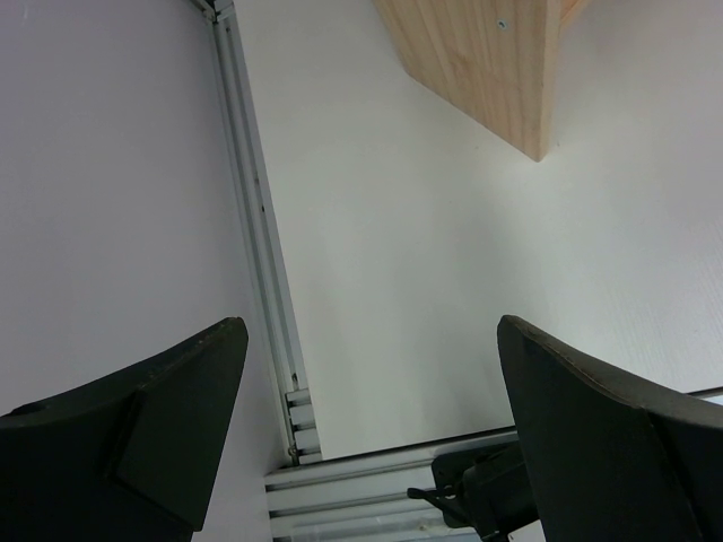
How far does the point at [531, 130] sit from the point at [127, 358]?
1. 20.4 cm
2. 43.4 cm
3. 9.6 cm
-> 2. 43.4 cm
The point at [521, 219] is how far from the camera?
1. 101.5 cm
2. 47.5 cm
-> 2. 47.5 cm
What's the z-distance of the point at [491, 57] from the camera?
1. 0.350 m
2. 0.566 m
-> 1. 0.350 m
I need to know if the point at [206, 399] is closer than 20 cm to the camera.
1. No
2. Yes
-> 2. Yes
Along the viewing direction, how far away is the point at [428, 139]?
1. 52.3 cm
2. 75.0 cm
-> 1. 52.3 cm
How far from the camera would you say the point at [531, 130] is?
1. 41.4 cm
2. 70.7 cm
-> 1. 41.4 cm
